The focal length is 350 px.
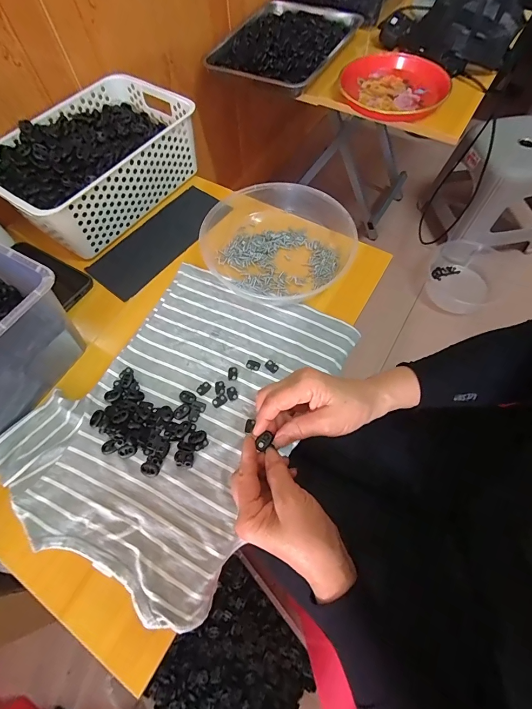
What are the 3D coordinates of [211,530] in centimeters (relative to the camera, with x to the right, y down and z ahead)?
(-5.9, 18.8, 38.2)

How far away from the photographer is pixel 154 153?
526 millimetres

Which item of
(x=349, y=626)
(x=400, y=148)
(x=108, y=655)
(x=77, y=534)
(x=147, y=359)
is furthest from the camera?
(x=400, y=148)

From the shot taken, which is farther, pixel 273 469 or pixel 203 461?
pixel 203 461

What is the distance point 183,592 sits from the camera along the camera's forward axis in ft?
1.184

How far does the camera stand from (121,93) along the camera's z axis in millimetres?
608

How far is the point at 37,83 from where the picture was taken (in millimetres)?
536

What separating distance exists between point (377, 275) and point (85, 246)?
0.467 metres

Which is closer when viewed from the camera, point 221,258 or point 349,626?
point 349,626

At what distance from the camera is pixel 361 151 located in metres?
1.182

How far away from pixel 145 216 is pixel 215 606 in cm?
76.3

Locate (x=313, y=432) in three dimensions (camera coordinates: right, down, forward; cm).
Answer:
(4.7, 7.6, 34.8)

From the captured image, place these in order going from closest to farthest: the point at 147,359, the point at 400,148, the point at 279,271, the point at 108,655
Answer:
1. the point at 108,655
2. the point at 147,359
3. the point at 279,271
4. the point at 400,148

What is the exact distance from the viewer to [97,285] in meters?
0.527

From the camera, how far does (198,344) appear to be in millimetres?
480

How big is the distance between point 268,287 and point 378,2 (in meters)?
0.898

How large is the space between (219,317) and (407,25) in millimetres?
906

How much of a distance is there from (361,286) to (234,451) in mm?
352

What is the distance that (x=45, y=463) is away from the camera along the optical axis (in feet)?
1.358

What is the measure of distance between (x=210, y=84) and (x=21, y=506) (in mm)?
1066

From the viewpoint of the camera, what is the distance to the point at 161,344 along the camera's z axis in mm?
481

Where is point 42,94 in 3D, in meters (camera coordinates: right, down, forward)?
(-0.370, -0.430, 0.550)

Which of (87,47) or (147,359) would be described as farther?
(87,47)
